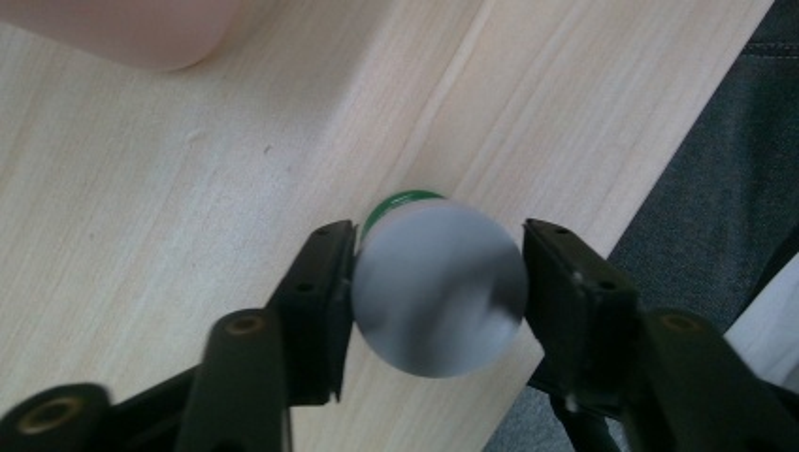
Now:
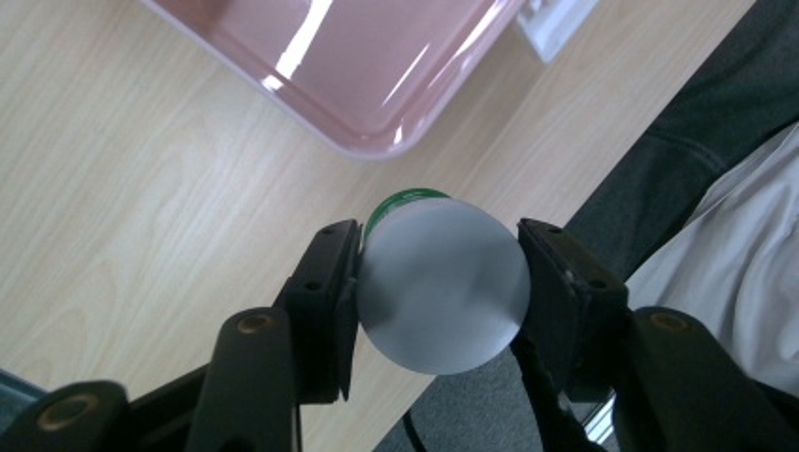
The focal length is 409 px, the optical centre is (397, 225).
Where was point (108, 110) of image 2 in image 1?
out of view
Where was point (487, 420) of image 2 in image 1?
out of view
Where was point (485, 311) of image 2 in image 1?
moved
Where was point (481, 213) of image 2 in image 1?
moved
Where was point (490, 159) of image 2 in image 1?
[461, 86]
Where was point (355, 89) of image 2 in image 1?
out of view
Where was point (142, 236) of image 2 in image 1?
out of view
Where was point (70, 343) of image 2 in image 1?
out of view
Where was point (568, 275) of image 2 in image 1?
on the gripper
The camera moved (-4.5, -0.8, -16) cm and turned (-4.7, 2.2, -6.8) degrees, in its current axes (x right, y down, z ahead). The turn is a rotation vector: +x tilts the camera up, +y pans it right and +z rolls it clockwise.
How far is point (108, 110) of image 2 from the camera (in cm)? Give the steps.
In image 1: out of view, so can't triangulate
Depth ≈ 26.1 cm
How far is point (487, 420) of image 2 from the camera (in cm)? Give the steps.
In image 1: out of view, so can't triangulate
Depth ≈ 121.2 cm
